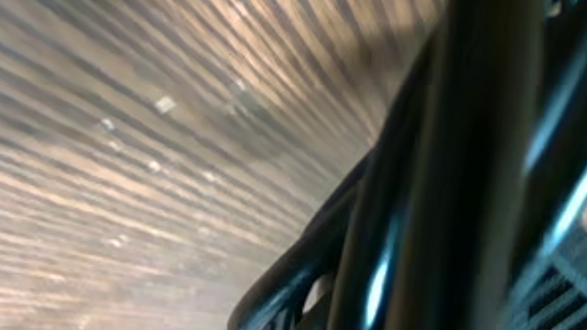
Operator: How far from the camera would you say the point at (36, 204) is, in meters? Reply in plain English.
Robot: The distance between the lens and the point at (36, 204) is 0.125 meters.
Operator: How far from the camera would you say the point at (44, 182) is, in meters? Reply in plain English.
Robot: The distance between the lens and the point at (44, 182) is 0.121 meters.
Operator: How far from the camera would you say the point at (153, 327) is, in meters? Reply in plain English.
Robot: The distance between the lens and the point at (153, 327) is 0.213 meters.
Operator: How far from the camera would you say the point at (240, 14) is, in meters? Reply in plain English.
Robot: The distance between the lens and the point at (240, 14) is 0.108 meters.
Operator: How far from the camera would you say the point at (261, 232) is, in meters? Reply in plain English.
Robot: The distance between the lens and the point at (261, 232) is 0.189 meters.
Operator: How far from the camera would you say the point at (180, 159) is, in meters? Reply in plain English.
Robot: The distance between the lens and the point at (180, 159) is 0.136 meters.
